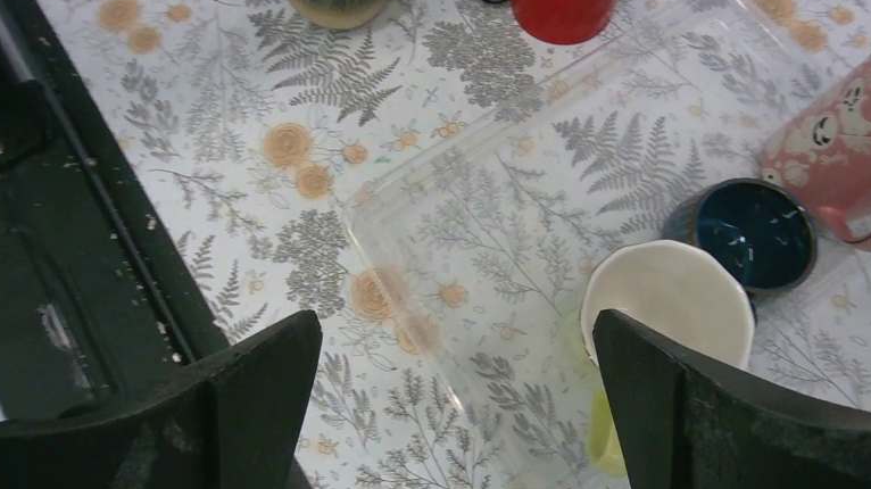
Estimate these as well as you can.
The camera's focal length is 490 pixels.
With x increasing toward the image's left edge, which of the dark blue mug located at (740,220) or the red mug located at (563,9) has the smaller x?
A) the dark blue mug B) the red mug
A
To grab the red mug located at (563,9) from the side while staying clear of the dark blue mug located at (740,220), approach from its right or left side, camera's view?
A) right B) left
B
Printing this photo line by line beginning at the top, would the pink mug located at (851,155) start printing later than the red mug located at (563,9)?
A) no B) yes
B
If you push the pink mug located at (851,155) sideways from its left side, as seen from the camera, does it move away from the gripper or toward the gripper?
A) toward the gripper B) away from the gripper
B
